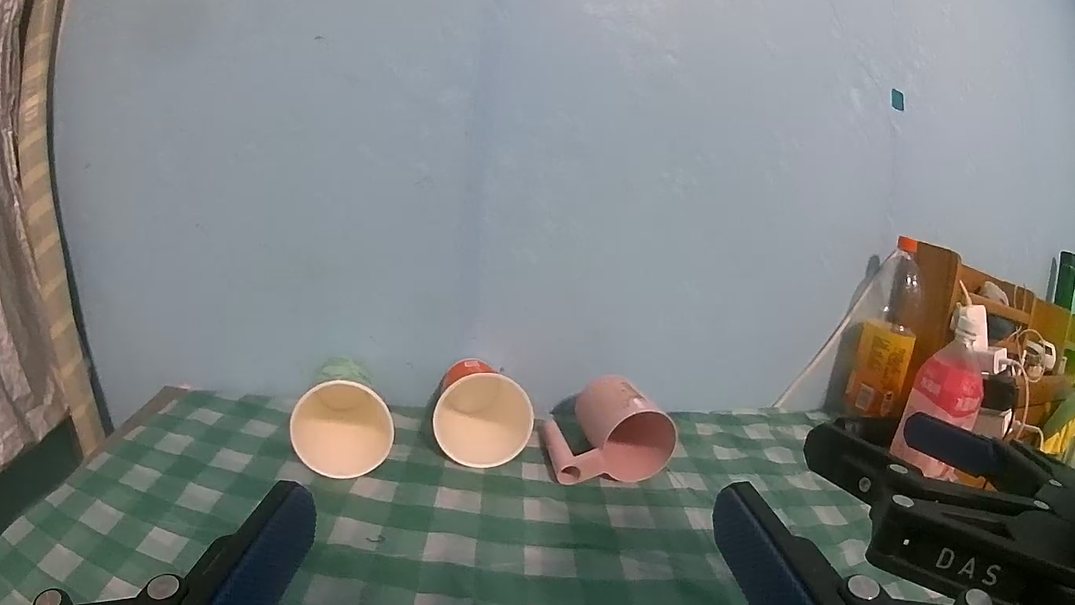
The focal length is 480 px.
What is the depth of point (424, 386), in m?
0.52
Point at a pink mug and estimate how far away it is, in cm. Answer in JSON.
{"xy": [642, 429], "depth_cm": 44.4}
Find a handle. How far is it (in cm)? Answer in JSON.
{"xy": [569, 467], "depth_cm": 42.3}
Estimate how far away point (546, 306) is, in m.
0.50
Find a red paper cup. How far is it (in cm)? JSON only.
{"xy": [482, 418], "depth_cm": 47.6}
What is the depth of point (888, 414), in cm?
50.1
